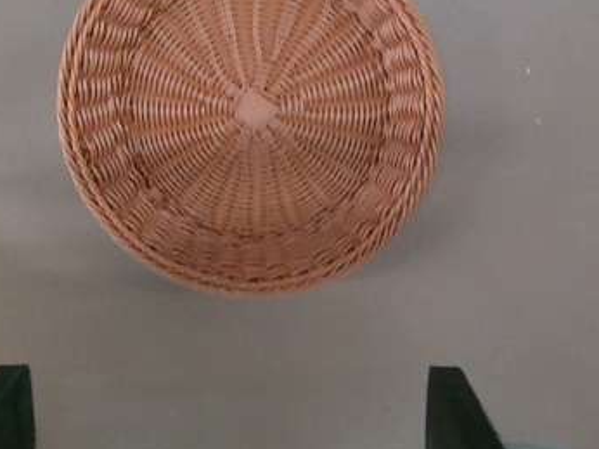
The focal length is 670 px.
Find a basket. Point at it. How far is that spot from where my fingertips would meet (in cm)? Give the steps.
Where the fingertips would meet: pixel (235, 377), depth ≈ 16.3 cm
Basket: pixel (251, 92), depth ≈ 54.9 cm
Ahead = object depth − fingertip depth = 54.9 − 16.3 = 38.6 cm
Right of the fingertips ≈ -1.5 cm
Down from the fingertips ≈ -10.8 cm
Total distance = √(ahead² + right² + down²) = √(38.6² + (-1.5)² + (-10.8)²) = 40.1 cm
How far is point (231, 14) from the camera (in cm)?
53.7
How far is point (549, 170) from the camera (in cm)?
56.9
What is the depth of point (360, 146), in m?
0.555
